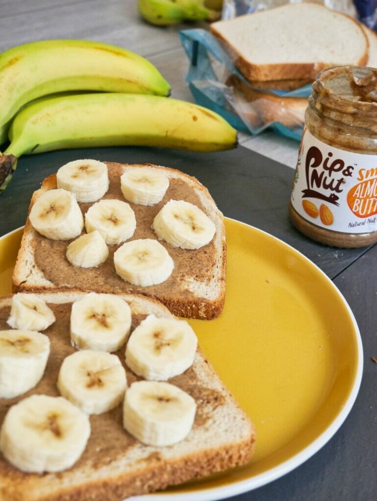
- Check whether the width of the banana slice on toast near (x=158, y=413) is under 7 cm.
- yes
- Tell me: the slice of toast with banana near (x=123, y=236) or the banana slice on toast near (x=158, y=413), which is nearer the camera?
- That would be the banana slice on toast.
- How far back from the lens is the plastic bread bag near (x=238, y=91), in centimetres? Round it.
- 64 cm or so.
